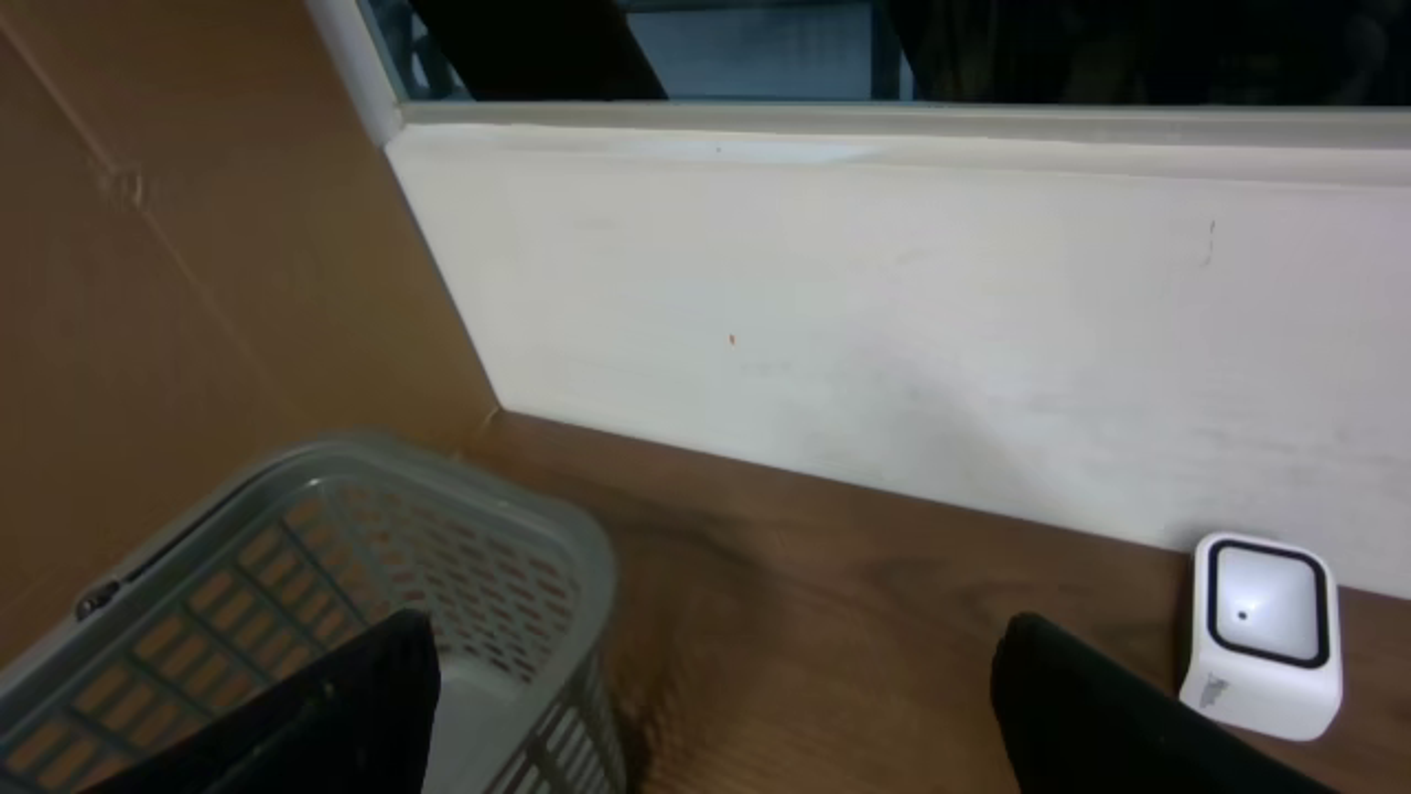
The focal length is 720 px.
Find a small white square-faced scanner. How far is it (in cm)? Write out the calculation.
Pixel: (1262, 684)
Opposite edges: (1257, 731), (1276, 543)
Size in pixels = √((1276 - 1257)² + (731 - 543)²) = 189 px
Real size ≈ 13.8 cm
Distance = focal length × real size / size in pixels = 720 × 13.8 / 189 = 52.6 cm
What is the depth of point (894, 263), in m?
0.570
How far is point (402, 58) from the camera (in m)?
0.681
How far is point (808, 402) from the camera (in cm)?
71.0
